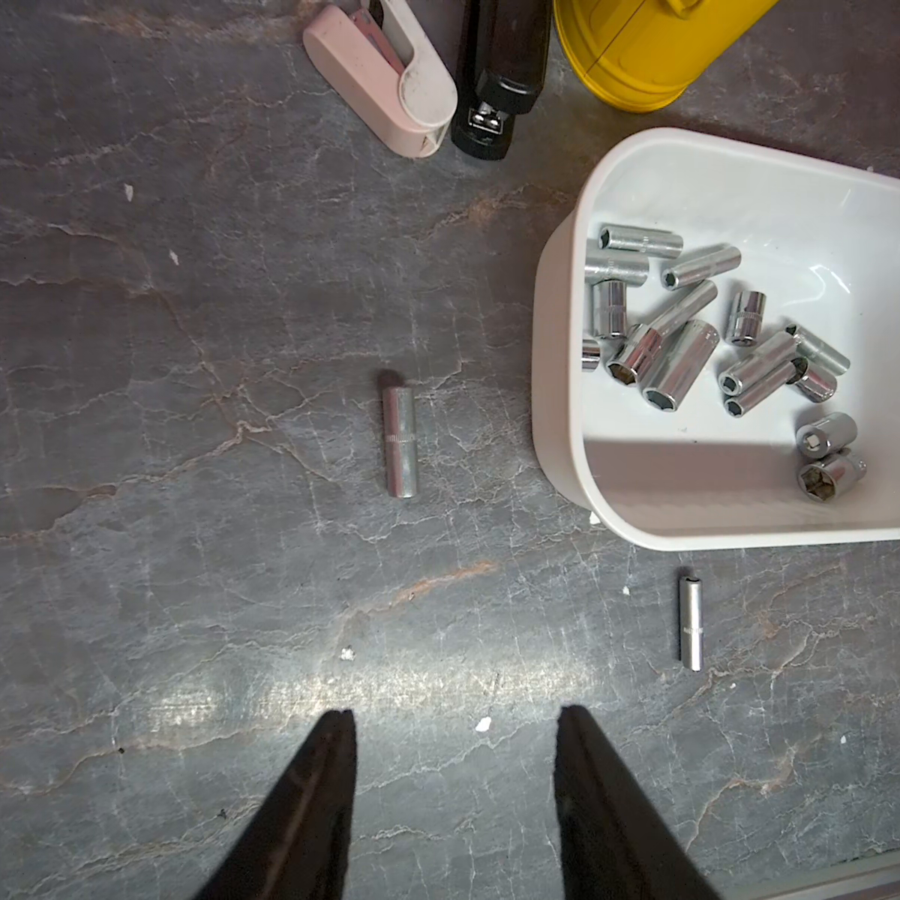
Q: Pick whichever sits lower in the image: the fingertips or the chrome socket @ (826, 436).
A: the fingertips
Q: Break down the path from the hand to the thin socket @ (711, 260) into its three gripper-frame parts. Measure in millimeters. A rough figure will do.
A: right: 145; up: 47; forward: 235
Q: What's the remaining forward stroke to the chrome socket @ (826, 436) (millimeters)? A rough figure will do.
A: 209
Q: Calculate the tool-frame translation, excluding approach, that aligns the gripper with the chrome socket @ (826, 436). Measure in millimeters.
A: right: 223; down: 43
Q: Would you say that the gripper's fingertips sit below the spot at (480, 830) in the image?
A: no
